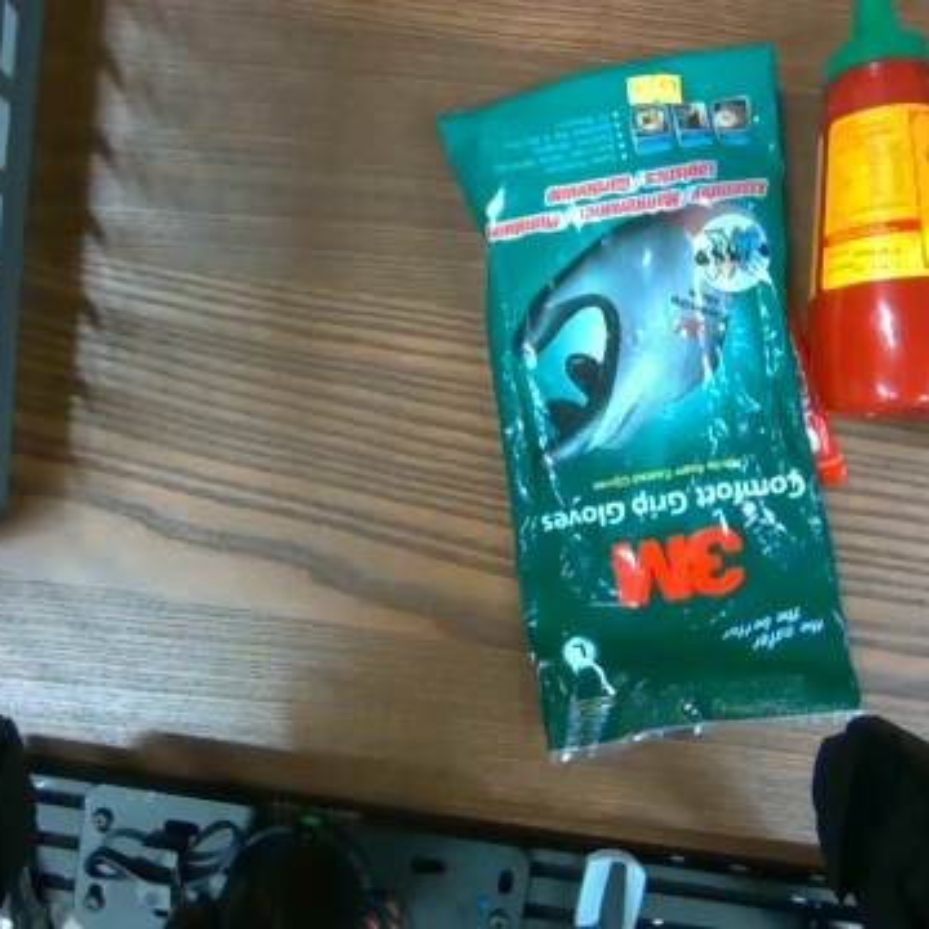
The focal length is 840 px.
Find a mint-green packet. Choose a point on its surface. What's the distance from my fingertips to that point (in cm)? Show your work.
Where the fingertips would meet: pixel (431, 762), depth ≈ 9.5 cm
Mint-green packet: pixel (618, 166), depth ≈ 34.0 cm
Forward = object depth − fingertip depth = 34.0 − 9.5 = 24.5 cm
Right of the fingertips ≈ 7.4 cm
Down from the fingertips ≈ -15.5 cm
Total distance = √(forward² + right² + down²) = √(24.5² + 7.4² + (-15.5)²) = 29.9 cm
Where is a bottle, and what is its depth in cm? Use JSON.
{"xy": [891, 300], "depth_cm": 32.3}
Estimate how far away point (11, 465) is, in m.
0.386
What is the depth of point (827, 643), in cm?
36.5
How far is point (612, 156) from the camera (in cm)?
34.0
